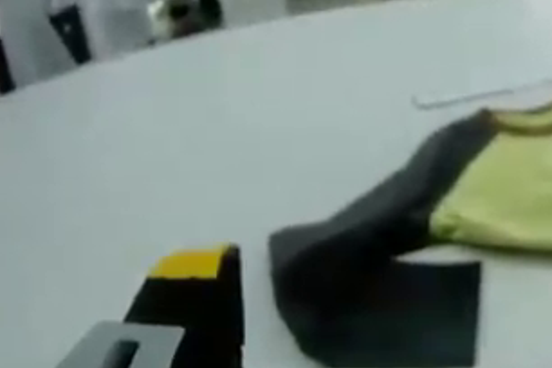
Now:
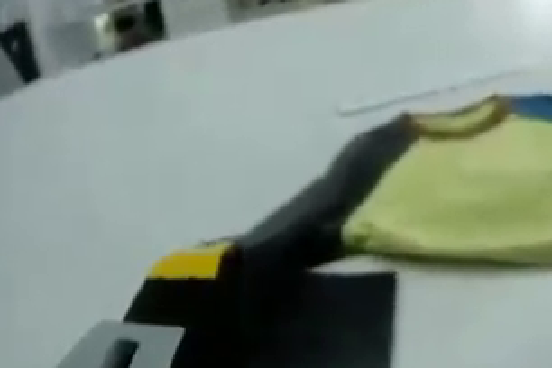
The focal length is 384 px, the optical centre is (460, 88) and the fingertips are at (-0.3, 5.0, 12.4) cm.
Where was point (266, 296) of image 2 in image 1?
[350, 284]
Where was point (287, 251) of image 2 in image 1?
[371, 240]
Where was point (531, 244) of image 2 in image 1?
out of view
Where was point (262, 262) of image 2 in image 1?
[343, 251]
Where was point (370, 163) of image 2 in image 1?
[451, 157]
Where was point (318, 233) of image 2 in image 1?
[406, 222]
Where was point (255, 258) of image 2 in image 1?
[341, 246]
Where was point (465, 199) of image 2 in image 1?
[548, 194]
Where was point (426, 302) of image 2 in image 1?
[511, 291]
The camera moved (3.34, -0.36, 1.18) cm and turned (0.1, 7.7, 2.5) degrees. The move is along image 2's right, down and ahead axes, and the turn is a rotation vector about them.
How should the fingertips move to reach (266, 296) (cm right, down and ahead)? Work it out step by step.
Same point in image 1: (350, 284)
Lens distortion: too large to triangulate
Estimated depth ≈ 21.2 cm
Right of the camera ≈ -13.5 cm
Down from the camera ≈ 14.4 cm
From the fingertips = (right, down, depth) − fingertips = (-13.5, 14.4, 21.2) − (-0.3, 5.0, 12.4) = (-13.2, 9.4, 8.8) cm
Between the fingers? no
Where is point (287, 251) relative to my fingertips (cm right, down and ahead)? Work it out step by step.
Same point in image 1: (371, 240)
Lens distortion: too large to triangulate
Estimated depth ≈ 24.1 cm
Right of the camera ≈ -12.6 cm
Down from the camera ≈ 11.9 cm
From the fingertips = (right, down, depth) − fingertips = (-12.6, 11.9, 24.1) − (-0.3, 5.0, 12.4) = (-12.3, 6.9, 11.7) cm
Between the fingers? no
